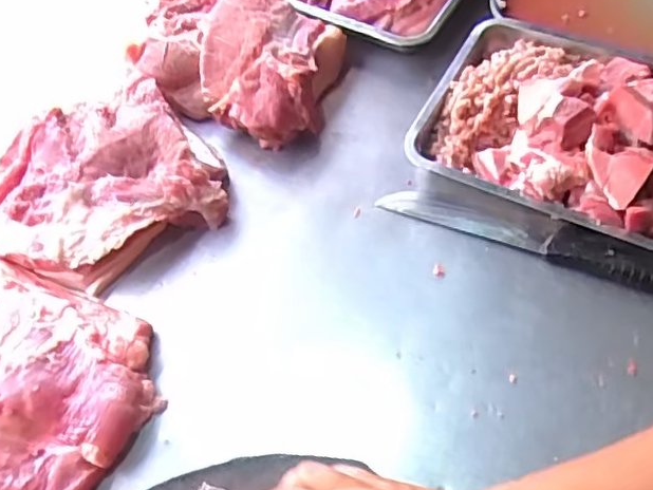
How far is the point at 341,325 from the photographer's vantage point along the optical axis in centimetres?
63.4

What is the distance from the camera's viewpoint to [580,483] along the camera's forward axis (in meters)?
0.33

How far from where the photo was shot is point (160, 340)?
0.65 metres

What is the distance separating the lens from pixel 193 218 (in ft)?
2.31

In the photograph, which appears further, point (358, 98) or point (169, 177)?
point (358, 98)

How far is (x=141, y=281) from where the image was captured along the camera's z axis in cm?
68.6

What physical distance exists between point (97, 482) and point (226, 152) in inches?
15.04

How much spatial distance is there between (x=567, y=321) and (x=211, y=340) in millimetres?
350

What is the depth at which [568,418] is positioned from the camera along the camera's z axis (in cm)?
57.5

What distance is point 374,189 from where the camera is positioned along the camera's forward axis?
0.73 meters

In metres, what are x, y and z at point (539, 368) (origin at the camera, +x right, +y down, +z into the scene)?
(0.198, 0.115, 0.598)

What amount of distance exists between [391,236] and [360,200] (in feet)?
0.20

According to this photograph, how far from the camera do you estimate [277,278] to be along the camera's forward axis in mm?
677

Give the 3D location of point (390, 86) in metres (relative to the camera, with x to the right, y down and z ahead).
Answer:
(0.082, -0.205, 0.833)

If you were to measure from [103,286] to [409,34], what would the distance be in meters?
0.49

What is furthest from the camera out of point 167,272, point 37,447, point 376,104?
point 376,104

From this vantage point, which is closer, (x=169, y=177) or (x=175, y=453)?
(x=175, y=453)

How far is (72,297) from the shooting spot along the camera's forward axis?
2.166 feet

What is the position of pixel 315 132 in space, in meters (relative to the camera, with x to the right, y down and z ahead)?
(-0.013, -0.136, 0.779)

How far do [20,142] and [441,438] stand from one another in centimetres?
55.2

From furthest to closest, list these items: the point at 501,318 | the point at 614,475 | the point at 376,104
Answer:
the point at 376,104
the point at 501,318
the point at 614,475

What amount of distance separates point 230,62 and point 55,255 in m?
0.30

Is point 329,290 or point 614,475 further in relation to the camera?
point 329,290
